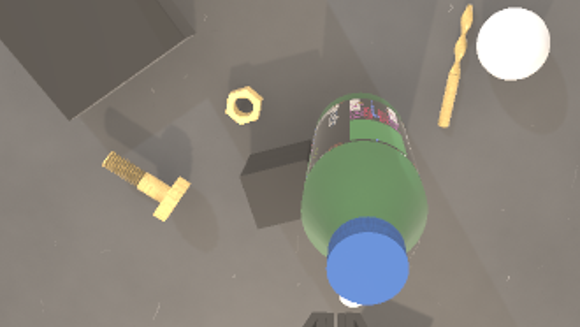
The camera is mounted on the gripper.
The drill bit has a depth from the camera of 34.7 centimetres.
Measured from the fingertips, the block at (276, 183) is 22.1 centimetres away.
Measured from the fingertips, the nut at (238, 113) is 25.3 centimetres away.
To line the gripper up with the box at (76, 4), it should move 14.6 centimetres left and 4.6 centimetres up.
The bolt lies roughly 26.7 centimetres from the fingertips.
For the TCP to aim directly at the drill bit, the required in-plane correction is 6.5 centimetres right and 0.7 centimetres up.
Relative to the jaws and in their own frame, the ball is 8.9 centimetres right, 2.7 centimetres up and 21.1 centimetres forward.
